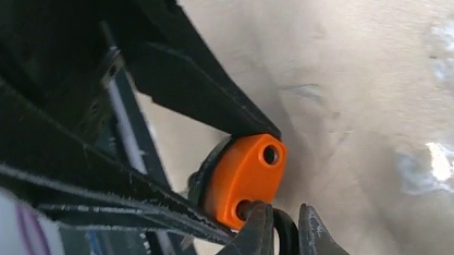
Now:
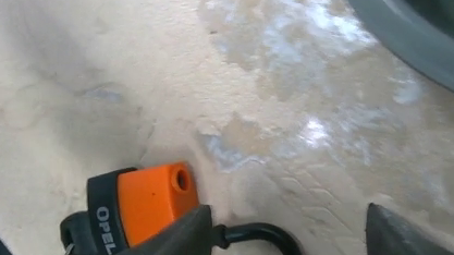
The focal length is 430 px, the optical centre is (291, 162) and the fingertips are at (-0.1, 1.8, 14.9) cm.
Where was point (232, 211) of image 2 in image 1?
[406, 233]
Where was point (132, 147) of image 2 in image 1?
[320, 147]
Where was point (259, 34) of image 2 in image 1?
out of view
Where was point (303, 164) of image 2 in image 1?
out of view
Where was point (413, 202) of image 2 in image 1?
out of view
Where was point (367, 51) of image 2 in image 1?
out of view
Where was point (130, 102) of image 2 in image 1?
[329, 106]
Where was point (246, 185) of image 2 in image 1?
[428, 212]
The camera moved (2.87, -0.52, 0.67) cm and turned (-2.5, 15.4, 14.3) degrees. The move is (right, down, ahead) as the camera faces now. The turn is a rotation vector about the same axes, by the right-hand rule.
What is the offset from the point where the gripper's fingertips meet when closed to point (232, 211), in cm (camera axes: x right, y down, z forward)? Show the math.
Same point in image 1: (406, 233)
Lens distortion: small
With the camera's turn undone = (406, 233) rotated by (2.5, -15.4, -14.3) degrees = (300, 196)
Parallax in x = 300 - 232 = 68 px
Pixels from centre = 300 - 291 = 9 px
Depth = (focal length * move right - pixels from centre * move ahead) / parallax = (430 * 2.87 - 9 * 0.67) / 68 = (1234.1 - 6.03) / 68 = 1228.07 / 68 = 18.1 cm
Right of the camera = (x - centre x) * depth / focal length = (232 - 291) * 18.1 / 430 = -2.5 cm
Down from the camera = (y - centre y) * depth / focal length = (211 - 162) * 18.1 / 430 = 2.1 cm
From the fingertips = (right, down, depth) - fingertips = (-2.5, 2.1, 18.1) - (-0.1, 1.8, 14.9) = (-2.4, 0.3, 3.2) cm
Between the fingers? no
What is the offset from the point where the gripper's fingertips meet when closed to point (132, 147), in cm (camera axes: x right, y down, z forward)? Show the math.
Same point in image 1: (320, 147)
Lens distortion: small
With the camera's turn undone = (320, 147) rotated by (2.5, -15.4, -14.3) degrees = (197, 136)
Parallax in x = 197 - 132 = 65 px
Pixels from centre = 197 - 291 = -94 px
Depth = (focal length * move right - pixels from centre * move ahead) / parallax = (430 * 2.87 - (-94) * 0.67) / 65 = (1234.1 - (-62.98)) / 65 = 1297.08 / 65 = 20.0 cm
Right of the camera = (x - centre x) * depth / focal length = (132 - 291) * 20.0 / 430 = -7.4 cm
Down from the camera = (y - centre y) * depth / focal length = (147 - 162) * 20.0 / 430 = -0.7 cm
From the fingertips = (right, down, depth) - fingertips = (-7.4, -0.7, 20.0) - (-0.1, 1.8, 14.9) = (-7.3, -2.5, 5.1) cm
Between the fingers? no
